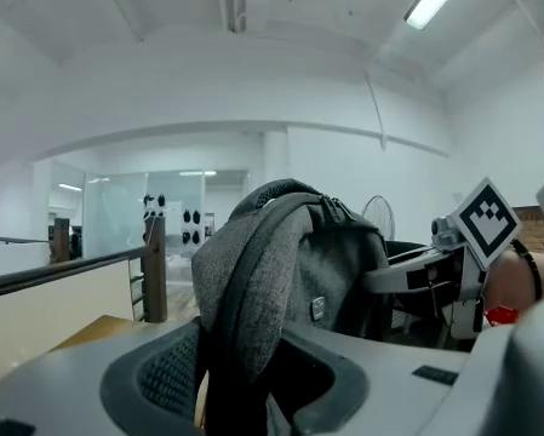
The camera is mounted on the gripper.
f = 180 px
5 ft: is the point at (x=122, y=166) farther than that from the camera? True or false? true
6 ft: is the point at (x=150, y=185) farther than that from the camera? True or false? true
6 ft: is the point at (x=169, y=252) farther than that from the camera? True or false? true
